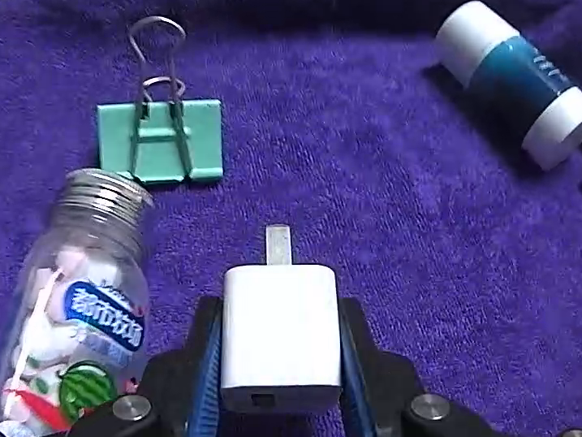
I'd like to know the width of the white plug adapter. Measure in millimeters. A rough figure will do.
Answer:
24 millimeters
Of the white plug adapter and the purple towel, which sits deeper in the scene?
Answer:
The purple towel
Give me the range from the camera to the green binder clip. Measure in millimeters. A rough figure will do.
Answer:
161 millimeters
